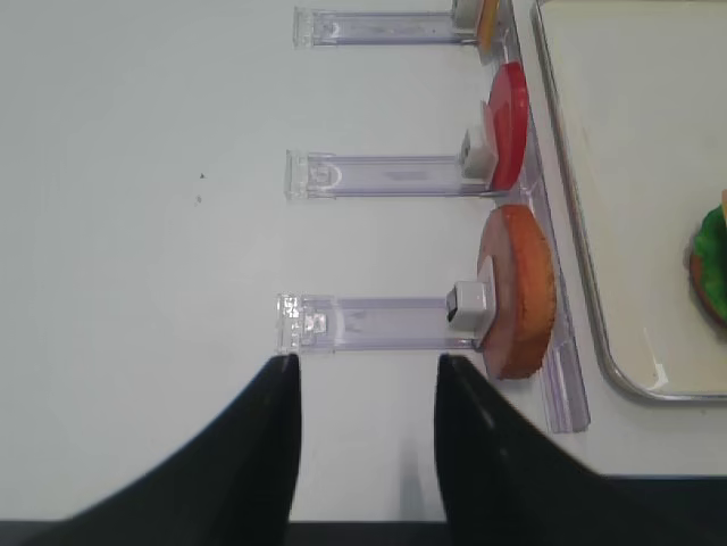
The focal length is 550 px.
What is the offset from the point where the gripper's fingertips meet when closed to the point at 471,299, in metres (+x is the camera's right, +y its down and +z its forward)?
(0.060, 0.001, 0.196)

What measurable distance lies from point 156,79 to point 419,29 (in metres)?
0.222

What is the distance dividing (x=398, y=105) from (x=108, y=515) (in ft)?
1.333

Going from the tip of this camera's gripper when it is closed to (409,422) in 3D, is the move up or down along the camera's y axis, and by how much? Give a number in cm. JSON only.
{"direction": "down", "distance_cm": 7.4}

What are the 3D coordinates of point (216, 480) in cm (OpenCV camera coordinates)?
(-1.9, 3.0, 7.2)

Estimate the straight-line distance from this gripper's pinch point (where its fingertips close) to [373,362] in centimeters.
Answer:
22.8

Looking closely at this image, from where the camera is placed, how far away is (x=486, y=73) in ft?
1.497

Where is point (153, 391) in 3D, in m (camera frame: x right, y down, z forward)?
(-0.126, 0.086, 0.335)

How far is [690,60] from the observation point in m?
0.460

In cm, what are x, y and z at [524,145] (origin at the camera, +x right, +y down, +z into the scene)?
(9.7, -6.3, 34.0)

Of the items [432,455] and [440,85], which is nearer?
[432,455]

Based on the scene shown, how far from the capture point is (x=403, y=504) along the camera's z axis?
309 mm

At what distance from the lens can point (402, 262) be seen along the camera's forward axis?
0.377 meters

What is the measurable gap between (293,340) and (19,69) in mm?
323

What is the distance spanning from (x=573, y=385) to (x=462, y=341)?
7.0 centimetres

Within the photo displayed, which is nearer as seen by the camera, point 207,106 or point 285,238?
point 285,238

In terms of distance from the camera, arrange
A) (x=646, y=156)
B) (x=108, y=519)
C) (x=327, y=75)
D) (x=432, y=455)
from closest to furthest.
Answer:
(x=108, y=519) < (x=432, y=455) < (x=646, y=156) < (x=327, y=75)

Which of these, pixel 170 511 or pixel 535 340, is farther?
pixel 535 340

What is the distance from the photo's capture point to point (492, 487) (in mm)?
74

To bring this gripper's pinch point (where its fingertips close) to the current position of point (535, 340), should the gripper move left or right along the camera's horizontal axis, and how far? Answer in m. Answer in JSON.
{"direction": "right", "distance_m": 0.082}

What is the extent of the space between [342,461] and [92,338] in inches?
6.81

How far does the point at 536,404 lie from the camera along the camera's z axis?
1.103ft

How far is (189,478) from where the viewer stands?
0.238 feet

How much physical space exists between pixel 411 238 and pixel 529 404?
130mm

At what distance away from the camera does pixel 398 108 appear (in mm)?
438

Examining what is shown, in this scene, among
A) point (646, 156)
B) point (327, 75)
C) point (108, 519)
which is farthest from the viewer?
point (327, 75)

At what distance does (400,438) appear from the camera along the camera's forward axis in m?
0.324
